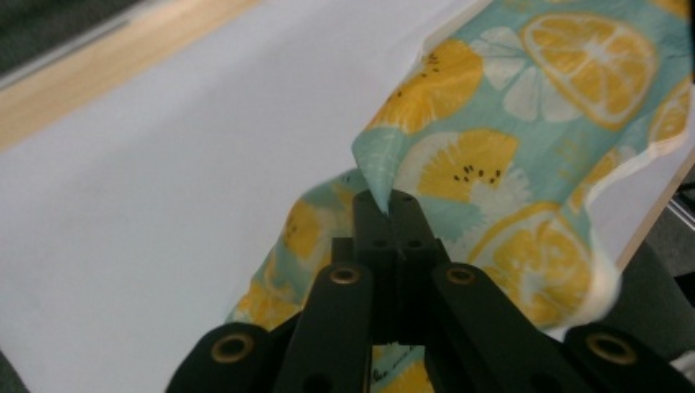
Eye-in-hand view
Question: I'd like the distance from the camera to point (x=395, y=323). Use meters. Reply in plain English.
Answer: Point (x=395, y=323) is at a depth of 0.080 meters.

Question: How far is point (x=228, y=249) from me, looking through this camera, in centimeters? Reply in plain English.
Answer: The estimated depth of point (x=228, y=249) from the camera is 33.1 centimeters.

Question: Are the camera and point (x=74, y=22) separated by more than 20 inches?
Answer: yep

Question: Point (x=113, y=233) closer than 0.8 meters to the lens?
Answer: yep

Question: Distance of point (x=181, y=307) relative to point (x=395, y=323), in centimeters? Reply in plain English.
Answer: The distance from point (x=395, y=323) to point (x=181, y=307) is 28.8 centimeters.

